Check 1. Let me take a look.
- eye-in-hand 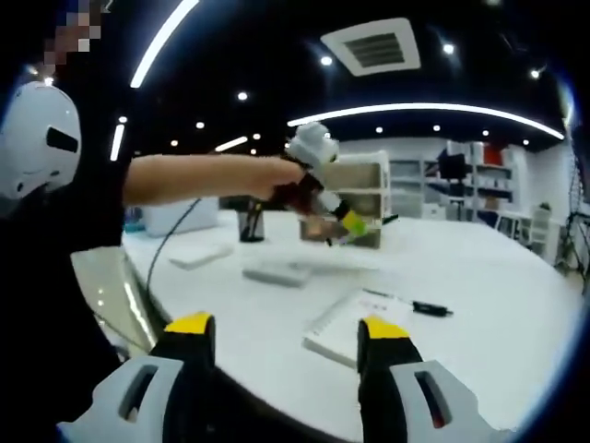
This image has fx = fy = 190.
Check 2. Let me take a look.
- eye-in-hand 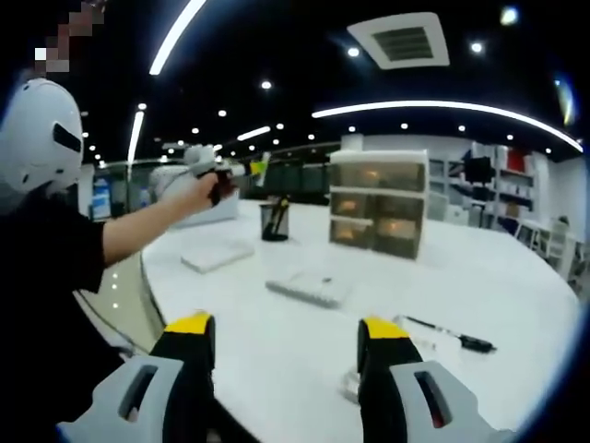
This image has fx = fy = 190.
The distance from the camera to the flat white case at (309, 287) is 26.2cm.
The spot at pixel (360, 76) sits 234.3cm from the camera.
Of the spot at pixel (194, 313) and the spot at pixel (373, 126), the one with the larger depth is the spot at pixel (373, 126).
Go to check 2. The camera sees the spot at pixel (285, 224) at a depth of 54.3cm.
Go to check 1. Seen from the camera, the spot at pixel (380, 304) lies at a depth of 20.1cm.
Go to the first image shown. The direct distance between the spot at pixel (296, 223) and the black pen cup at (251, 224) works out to 36.6cm.
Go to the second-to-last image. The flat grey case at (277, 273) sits 31.0cm from the camera.
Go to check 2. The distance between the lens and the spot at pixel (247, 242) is 52.7cm.
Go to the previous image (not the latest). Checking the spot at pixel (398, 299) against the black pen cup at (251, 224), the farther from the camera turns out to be the black pen cup at (251, 224).
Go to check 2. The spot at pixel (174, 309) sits 21.1cm from the camera.
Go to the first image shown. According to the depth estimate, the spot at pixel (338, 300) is 22.1cm from the camera.
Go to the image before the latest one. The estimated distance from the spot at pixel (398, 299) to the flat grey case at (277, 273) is 18.9cm.
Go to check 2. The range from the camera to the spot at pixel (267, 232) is 53.1cm.
